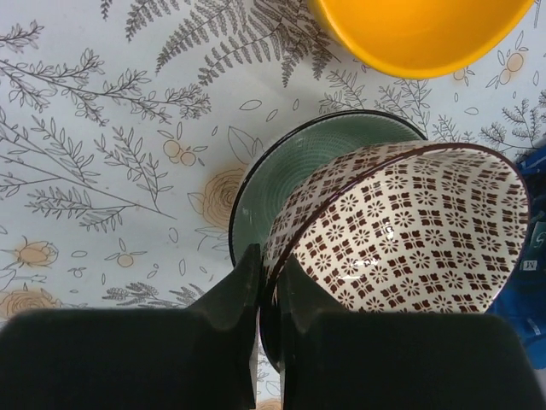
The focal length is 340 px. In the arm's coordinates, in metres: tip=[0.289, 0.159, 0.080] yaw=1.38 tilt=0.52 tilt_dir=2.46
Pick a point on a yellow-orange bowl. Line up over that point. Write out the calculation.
Yellow-orange bowl: pixel (408, 38)
Going straight down, the gripper lands at: (244, 197)
Error right in the image ≈ 0.076 m
Error up in the image ≈ 0.088 m
Image right, in the arm's axes = (cos(yaw), sin(yaw)) = (cos(1.38), sin(1.38)) = (0.190, 0.982)
Image up, in the arm's axes = (-sin(yaw), cos(yaw)) = (-0.982, 0.190)
Move = error right × image right + error up × image up = 0.076 × (0.190, 0.982) + 0.088 × (-0.982, 0.190) = (-0.072, 0.091) m
New position = tip + move = (0.289, 0.159) + (-0.072, 0.091) = (0.217, 0.250) m
Length of the move = √((-0.072)² + 0.091²) = 0.116 m
Lined up before the move (within 0.02 m)? 0.116 ≥ 0.02, so no
